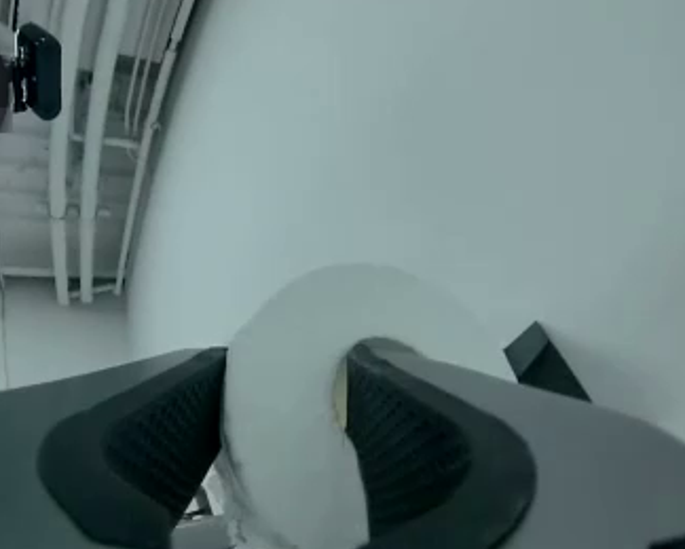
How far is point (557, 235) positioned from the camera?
0.867 ft

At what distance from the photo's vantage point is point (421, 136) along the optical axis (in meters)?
0.35

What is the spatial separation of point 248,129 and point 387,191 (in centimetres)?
44.5

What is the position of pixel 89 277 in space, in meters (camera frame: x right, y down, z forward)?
(-1.752, 0.116, 1.869)

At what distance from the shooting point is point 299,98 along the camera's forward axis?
1.686 feet

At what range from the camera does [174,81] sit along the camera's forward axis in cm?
123.1

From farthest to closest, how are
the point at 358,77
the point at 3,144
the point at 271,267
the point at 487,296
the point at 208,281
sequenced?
1. the point at 3,144
2. the point at 208,281
3. the point at 271,267
4. the point at 358,77
5. the point at 487,296

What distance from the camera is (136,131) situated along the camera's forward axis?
1290mm

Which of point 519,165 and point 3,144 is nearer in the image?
point 519,165

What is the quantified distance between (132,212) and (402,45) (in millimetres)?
1814

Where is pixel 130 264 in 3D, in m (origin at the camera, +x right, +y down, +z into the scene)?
(-1.533, -0.001, 2.046)

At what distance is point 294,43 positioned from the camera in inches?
20.22

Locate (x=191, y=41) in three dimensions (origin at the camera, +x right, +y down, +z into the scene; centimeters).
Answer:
(-65.9, -101.8, 105.6)

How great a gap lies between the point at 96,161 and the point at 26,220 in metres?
1.01

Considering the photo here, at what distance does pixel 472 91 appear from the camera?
297mm

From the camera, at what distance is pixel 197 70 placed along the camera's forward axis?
3.148 feet

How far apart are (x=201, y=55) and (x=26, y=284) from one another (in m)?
2.33

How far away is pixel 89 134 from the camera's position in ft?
3.59

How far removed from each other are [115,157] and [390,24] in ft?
6.30

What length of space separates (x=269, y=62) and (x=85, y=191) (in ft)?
4.68

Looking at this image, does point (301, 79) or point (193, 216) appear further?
point (193, 216)

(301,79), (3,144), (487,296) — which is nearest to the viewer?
(487,296)
